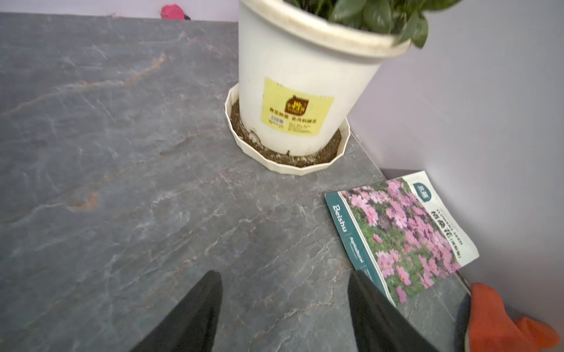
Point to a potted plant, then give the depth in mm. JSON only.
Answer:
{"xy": [305, 91], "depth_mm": 164}

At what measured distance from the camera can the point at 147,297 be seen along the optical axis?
146 mm

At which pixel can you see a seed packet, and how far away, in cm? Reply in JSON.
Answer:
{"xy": [402, 238], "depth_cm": 21.9}

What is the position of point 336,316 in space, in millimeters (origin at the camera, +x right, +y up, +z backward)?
(48, -115, -170)

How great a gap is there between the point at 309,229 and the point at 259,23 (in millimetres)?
173

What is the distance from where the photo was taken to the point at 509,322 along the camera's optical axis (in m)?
0.190

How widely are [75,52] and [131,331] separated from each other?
317 millimetres

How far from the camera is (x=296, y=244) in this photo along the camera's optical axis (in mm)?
195

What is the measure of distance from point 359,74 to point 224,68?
0.755ft

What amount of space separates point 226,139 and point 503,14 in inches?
12.13

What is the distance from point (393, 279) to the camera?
0.191 metres

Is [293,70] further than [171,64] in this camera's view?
No

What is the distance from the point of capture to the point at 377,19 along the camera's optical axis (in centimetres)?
12.4

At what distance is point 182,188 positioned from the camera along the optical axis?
19.5 centimetres

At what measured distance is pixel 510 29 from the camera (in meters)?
0.191

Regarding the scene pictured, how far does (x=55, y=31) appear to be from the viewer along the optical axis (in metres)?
0.264

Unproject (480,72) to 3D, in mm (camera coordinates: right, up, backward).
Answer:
(218, 103, -215)

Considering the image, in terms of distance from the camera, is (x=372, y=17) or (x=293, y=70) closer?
(x=372, y=17)

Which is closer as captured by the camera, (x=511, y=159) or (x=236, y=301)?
(x=236, y=301)
